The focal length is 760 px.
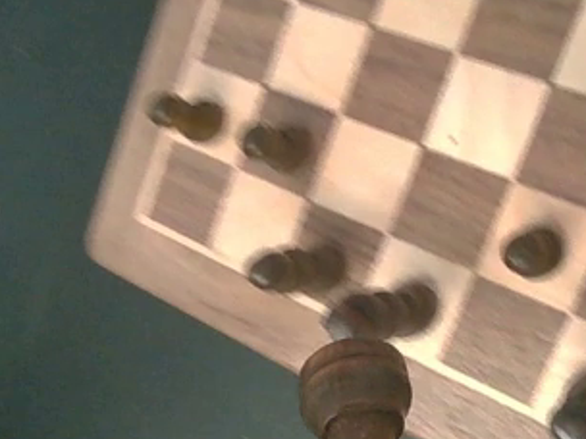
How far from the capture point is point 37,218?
0.34 meters

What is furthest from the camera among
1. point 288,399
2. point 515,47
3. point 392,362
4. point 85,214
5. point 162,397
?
point 85,214

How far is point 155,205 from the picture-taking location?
282mm

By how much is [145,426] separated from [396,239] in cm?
14.2

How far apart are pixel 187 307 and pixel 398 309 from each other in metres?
0.10

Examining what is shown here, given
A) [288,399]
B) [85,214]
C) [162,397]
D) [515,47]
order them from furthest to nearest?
[85,214] → [162,397] → [288,399] → [515,47]

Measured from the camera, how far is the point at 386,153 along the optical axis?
0.785ft

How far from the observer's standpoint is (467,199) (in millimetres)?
226

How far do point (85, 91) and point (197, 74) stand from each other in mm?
80

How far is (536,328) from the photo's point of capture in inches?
8.40

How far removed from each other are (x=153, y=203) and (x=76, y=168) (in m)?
0.07

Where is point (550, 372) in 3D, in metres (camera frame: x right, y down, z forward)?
(0.075, 0.044, 0.211)

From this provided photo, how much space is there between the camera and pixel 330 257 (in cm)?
24.5

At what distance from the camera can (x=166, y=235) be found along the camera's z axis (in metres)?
0.28

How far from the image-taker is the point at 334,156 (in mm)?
248

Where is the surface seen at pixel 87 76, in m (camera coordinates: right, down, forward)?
(-0.087, -0.061, 0.335)

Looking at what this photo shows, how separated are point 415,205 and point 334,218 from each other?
28mm

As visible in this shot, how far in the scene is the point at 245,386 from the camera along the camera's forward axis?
28.8cm

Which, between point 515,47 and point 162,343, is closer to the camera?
point 515,47

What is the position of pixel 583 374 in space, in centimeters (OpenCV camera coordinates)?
(8.3, 4.4, 20.6)

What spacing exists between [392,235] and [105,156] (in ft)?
0.48

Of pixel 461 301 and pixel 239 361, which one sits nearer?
pixel 461 301

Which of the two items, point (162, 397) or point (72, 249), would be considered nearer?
point (162, 397)
